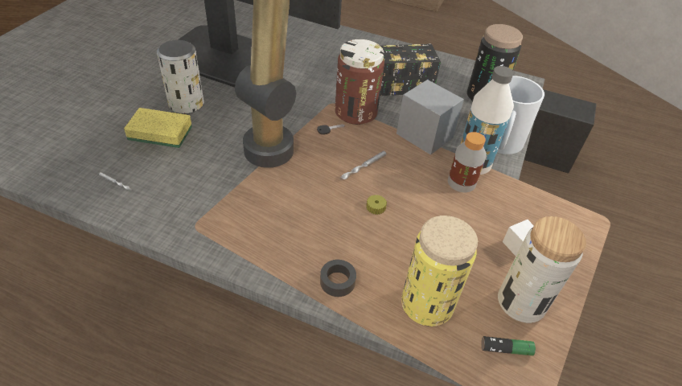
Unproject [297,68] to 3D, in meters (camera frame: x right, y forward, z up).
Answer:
(-0.094, 1.108, 0.267)

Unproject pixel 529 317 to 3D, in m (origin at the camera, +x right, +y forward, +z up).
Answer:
(0.252, 0.689, -0.166)

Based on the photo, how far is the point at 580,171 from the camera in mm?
2274

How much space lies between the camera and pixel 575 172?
226.8 centimetres

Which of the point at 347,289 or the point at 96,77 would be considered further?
the point at 96,77

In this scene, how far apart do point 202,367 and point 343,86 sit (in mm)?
1042

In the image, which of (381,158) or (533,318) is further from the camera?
(381,158)

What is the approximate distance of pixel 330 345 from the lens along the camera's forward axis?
64.19 inches

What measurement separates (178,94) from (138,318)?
98.7cm

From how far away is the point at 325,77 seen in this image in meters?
1.091

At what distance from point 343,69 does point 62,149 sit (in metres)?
0.506

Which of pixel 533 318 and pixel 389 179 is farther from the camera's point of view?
pixel 389 179

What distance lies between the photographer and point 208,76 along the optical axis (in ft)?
3.469

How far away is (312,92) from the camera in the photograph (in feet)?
3.446

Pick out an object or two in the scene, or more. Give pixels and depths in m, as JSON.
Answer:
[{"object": "bottle", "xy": [467, 163], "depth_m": 0.829}, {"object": "jar", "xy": [359, 81], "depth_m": 0.910}]

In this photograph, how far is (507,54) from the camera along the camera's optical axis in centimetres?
95.9

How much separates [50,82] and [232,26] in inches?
14.84

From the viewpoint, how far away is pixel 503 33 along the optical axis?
966mm
